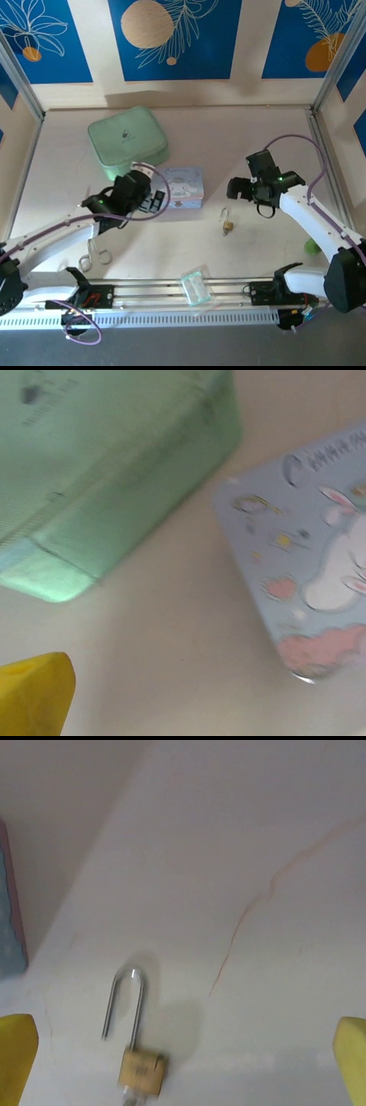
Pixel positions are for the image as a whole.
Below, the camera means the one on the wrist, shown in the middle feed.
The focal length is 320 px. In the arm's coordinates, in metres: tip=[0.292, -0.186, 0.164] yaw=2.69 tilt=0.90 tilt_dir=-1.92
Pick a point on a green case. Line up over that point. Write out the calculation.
Green case: at (89, 478)
Spot straight below the gripper: (259, 680)
Offset right in the picture ≈ -0.099 m
Offset up in the picture ≈ 0.119 m
Picture right, in the arm's axes = (cos(yaw), sin(yaw)) = (cos(2.69), sin(2.69)) = (-0.900, 0.436)
Picture up, in the arm's axes = (-sin(yaw), cos(yaw)) = (-0.436, -0.900)
Move = offset right * picture right + offset up * picture up = -0.099 * (-0.900, 0.436) + 0.119 * (-0.436, -0.900) = (0.037, -0.150) m
New position = tip + move = (0.292, -0.186) + (0.037, -0.150) = (0.329, -0.336) m
Length of the move = sqrt(0.037^2 + (-0.150)^2) = 0.154 m
Lined up before moving (within 0.02 m)? 0.154 >= 0.02, so no
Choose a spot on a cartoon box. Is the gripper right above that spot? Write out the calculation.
Cartoon box: at (353, 534)
Spot straight below the gripper: (259, 680)
Offset right in the picture ≈ 0.061 m
Offset up in the picture ≈ 0.072 m
Picture right, in the arm's axes = (cos(yaw), sin(yaw)) = (cos(2.69), sin(2.69)) = (-0.900, 0.436)
Picture up, in the arm's axes = (-sin(yaw), cos(yaw)) = (-0.436, -0.900)
Move = offset right * picture right + offset up * picture up = 0.061 * (-0.900, 0.436) + 0.072 * (-0.436, -0.900) = (-0.086, -0.038) m
New position = tip + move = (0.292, -0.186) + (-0.086, -0.038) = (0.206, -0.224) m
Length of the move = sqrt((-0.086)^2 + (-0.038)^2) = 0.094 m
Lined up (within 0.02 m)? 0.094 >= 0.02, so no
